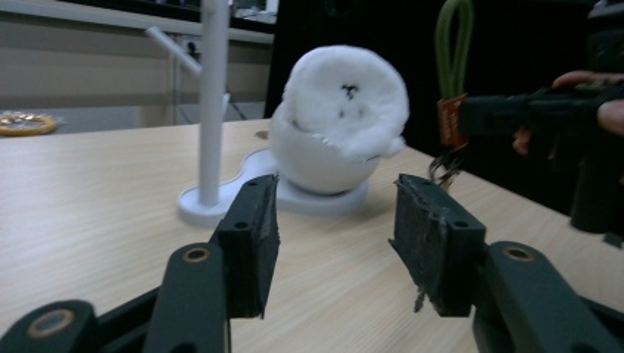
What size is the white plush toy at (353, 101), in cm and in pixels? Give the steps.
Physical size ~ 13.9 cm
Edges: (296, 65), (401, 131)
Apparent size = sqrt((401 - 296)**2 + (131 - 65)**2) = 124 px
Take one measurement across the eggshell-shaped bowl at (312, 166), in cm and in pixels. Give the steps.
Physical size ~ 11.3 cm
Edges: (270, 136), (360, 183)
Apparent size = sqrt((360 - 270)**2 + (183 - 136)**2) = 102 px
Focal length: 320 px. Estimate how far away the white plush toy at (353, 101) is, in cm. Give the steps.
Depth = focal length * physical size / apparent size = 320 * 13.9 / 124 = 35.9 cm
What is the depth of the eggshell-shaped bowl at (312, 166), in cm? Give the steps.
Depth = focal length * physical size / apparent size = 320 * 11.3 / 102 = 35.5 cm
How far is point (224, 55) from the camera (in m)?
0.258
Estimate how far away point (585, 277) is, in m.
0.346
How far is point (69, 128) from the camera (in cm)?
187.6
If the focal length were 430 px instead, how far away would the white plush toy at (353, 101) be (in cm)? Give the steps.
Depth = focal length * physical size / apparent size = 430 * 13.9 / 124 = 48.2 cm
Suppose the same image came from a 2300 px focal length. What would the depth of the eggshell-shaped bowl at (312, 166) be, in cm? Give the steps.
Depth = focal length * physical size / apparent size = 2300 * 11.3 / 102 = 254.8 cm
